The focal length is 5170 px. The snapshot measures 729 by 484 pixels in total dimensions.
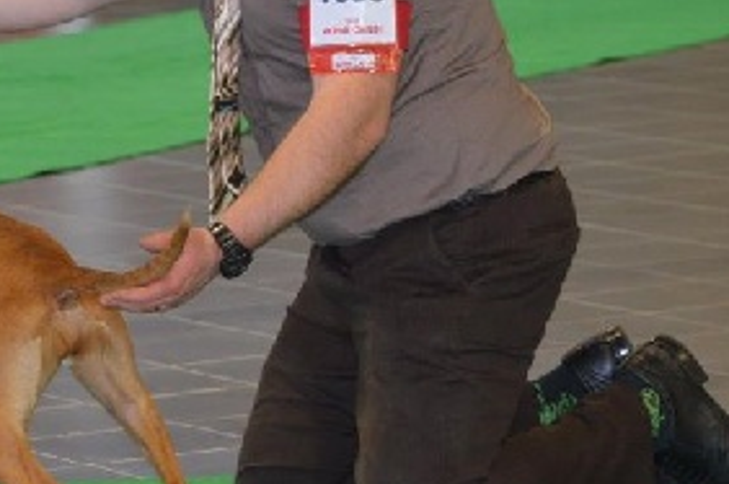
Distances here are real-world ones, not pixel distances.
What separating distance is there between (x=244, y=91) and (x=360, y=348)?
0.46m

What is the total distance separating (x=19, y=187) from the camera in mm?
13890

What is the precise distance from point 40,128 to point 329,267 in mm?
6990

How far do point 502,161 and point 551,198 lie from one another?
0.54 feet

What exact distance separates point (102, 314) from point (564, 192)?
1.25 metres

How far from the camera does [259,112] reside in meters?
8.27

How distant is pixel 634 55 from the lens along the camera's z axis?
1712cm

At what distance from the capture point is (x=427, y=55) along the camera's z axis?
8015 mm

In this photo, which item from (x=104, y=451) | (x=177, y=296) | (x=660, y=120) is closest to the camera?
(x=177, y=296)

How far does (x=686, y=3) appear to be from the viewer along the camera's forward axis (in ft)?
62.0

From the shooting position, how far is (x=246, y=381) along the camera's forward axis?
34.4ft

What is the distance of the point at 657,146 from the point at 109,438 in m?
4.85

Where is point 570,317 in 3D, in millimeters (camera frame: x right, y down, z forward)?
(442, 161, 11152)

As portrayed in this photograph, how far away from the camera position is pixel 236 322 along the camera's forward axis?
11384mm

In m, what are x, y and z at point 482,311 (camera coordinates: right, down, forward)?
(0.19, 0.11, 8.18)

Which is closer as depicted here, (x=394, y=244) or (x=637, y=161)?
(x=394, y=244)

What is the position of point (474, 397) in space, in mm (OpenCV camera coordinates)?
(172, 243, 8118)

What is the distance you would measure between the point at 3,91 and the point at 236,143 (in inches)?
334

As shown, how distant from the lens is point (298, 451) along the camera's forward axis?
8474 millimetres

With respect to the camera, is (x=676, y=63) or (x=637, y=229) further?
(x=676, y=63)

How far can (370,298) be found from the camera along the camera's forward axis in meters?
8.27

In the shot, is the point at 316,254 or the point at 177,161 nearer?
the point at 316,254

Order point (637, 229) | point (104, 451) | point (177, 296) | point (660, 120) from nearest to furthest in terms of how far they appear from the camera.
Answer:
point (177, 296) < point (104, 451) < point (637, 229) < point (660, 120)
